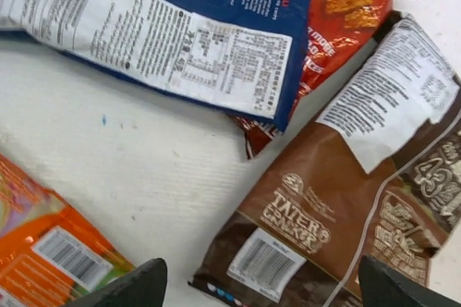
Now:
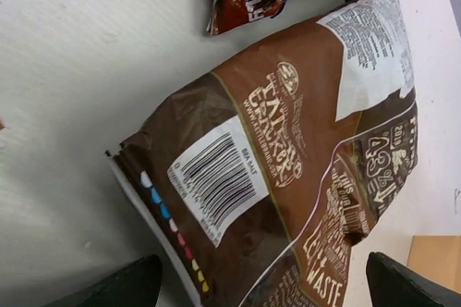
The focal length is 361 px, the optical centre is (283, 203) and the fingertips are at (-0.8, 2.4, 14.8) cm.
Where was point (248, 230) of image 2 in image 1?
[301, 284]
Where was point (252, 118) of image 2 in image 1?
[270, 224]
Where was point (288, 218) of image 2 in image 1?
[330, 268]
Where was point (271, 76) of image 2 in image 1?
[277, 190]
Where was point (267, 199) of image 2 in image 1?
[307, 262]
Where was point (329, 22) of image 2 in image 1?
[326, 115]
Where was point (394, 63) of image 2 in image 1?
[411, 102]
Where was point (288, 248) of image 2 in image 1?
[339, 286]
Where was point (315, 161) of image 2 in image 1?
[348, 216]
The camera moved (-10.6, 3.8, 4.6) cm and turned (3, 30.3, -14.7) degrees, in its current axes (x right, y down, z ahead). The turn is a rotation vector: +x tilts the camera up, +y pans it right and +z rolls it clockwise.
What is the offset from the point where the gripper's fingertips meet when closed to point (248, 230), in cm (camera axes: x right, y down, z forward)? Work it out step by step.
Match in image 1: (301, 284)
Lens distortion: small
Corrected for the turn = (301, 284) rotated by (-3, -30.3, 14.7) degrees = (67, 292)
Parallax in x = 67 - 248 = -181 px
Pixels from centre = 67 - 283 = -216 px
Depth = (focal length * move right - pixels from centre * move ahead) / parallax = (361 * (-10.6) - (-216) * 4.6) / (-181) = (-3826.6 - (-993.6)) / (-181) = -2833 / (-181) = 15.7 cm
Right of the camera = (x - centre x) * depth / focal length = (248 - 283) * 15.7 / 361 = -1.5 cm
Down from the camera = (y - centre y) * depth / focal length = (230 - 203) * 15.7 / 361 = 1.2 cm
Offset = (right, down, depth) - fingertips = (-1.5, 1.2, 15.7) - (-0.8, 2.4, 14.8) = (-0.7, -1.2, 0.9) cm
Would closing now pinch that exact spot? no
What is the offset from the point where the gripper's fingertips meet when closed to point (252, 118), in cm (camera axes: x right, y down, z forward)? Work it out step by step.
Match in image 1: (270, 224)
Lens distortion: small
Corrected for the turn = (270, 224) rotated by (-3, -30.3, 14.7) degrees = (47, 216)
Parallax in x = 47 - 252 = -205 px
Pixels from centre = 47 - 283 = -236 px
Depth = (focal length * move right - pixels from centre * move ahead) / parallax = (361 * (-10.6) - (-236) * 4.6) / (-205) = (-3826.6 - (-1085.6)) / (-205) = -2741 / (-205) = 13.4 cm
Right of the camera = (x - centre x) * depth / focal length = (252 - 283) * 13.4 / 361 = -1.2 cm
Down from the camera = (y - centre y) * depth / focal length = (118 - 203) * 13.4 / 361 = -3.2 cm
Offset = (right, down, depth) - fingertips = (-1.2, -3.2, 13.4) - (-0.8, 2.4, 14.8) = (-0.4, -5.6, -1.4) cm
Would closing now pinch that exact spot? no
